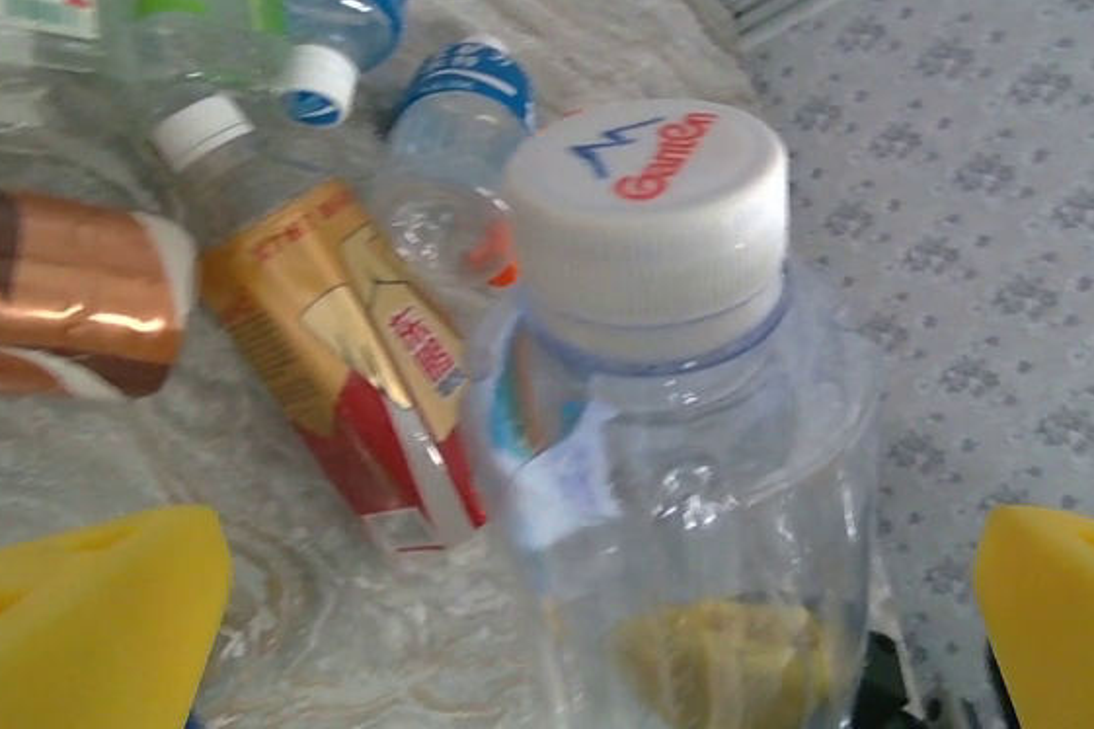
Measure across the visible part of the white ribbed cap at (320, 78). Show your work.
True size ≈ 3.2 cm
Endpoints: (305, 123), (330, 50)
Size in pixels = √((330 - 305)² + (123 - 50)²) = 77 px
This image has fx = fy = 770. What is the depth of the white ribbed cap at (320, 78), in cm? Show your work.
Depth = focal length × true size / size in pixels = 770 × 3.2 / 77 = 32.0 cm
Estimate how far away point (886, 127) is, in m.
0.742
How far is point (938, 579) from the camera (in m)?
0.692
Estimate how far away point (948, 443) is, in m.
0.692
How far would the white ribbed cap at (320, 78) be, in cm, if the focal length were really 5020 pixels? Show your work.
Depth = focal length × true size / size in pixels = 5020 × 3.2 / 77 = 208.6 cm
